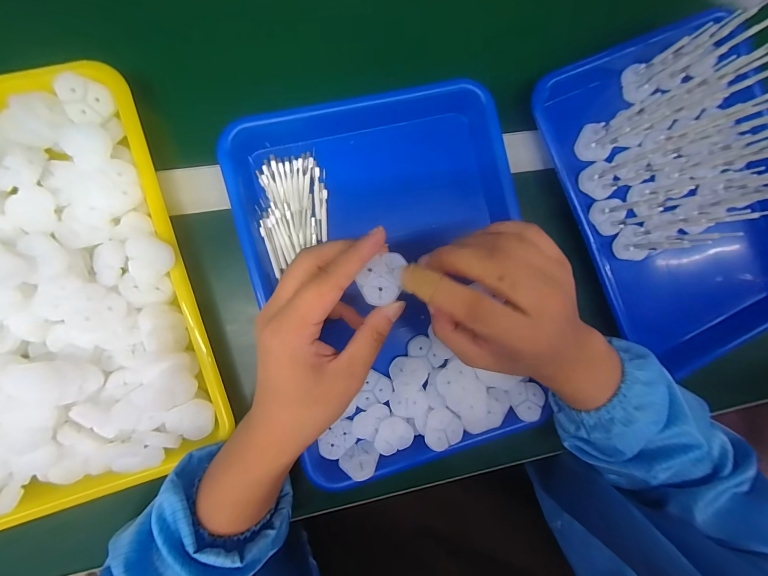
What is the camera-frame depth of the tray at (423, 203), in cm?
31.6
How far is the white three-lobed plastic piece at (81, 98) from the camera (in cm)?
26.9
